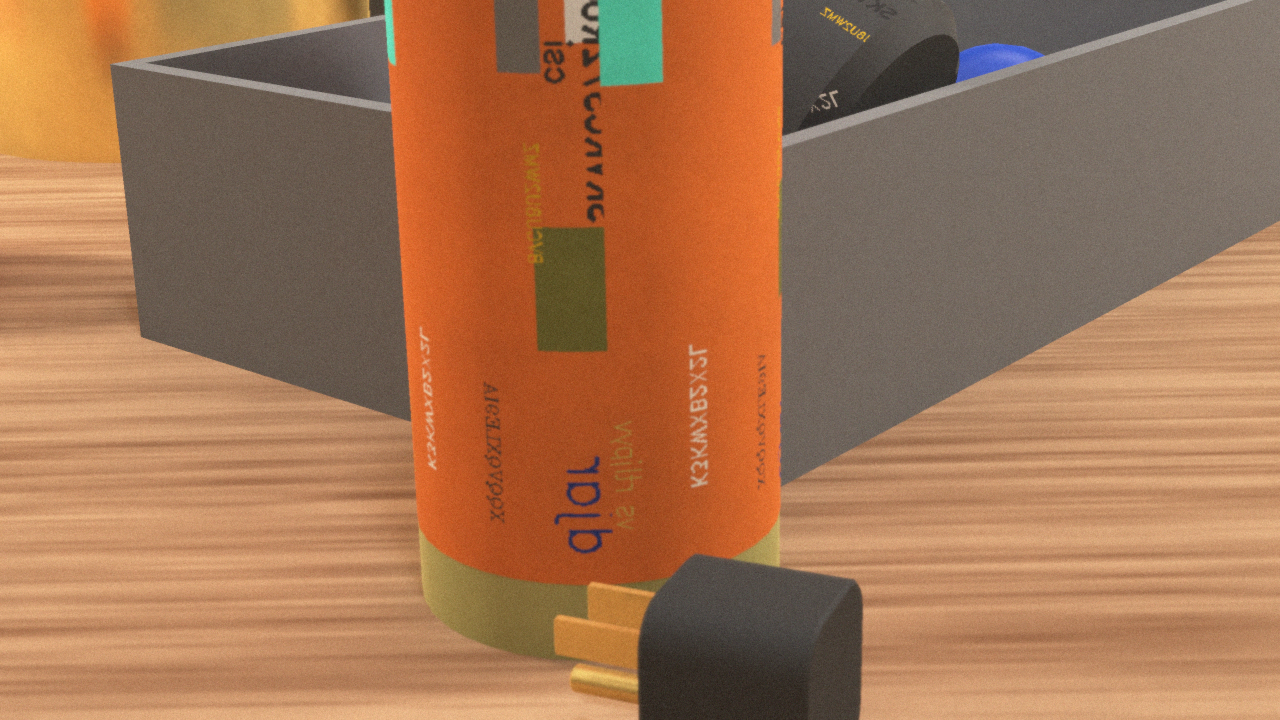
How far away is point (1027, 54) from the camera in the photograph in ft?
1.879

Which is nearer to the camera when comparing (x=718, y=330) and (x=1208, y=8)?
(x=718, y=330)

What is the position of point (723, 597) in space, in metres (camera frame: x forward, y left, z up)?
(0.287, -0.013, -0.036)

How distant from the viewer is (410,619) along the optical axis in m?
0.352

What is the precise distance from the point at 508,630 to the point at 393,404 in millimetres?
126

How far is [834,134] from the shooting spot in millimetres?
397

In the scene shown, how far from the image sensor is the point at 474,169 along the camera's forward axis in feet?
1.021

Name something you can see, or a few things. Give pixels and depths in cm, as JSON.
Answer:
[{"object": "plug", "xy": [723, 644], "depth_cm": 28.0}]

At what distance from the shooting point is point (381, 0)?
99.6 centimetres

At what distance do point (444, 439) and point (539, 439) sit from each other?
0.021 meters

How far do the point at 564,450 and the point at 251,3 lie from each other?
43.6 centimetres

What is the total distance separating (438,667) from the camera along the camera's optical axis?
0.335m

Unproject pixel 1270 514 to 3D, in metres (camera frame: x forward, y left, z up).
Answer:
(0.390, -0.131, -0.032)

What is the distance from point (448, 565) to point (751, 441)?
0.197 ft

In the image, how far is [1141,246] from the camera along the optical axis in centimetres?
52.7

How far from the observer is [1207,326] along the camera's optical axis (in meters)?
0.505

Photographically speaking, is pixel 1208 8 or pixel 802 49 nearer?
pixel 802 49

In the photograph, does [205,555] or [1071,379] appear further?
[1071,379]
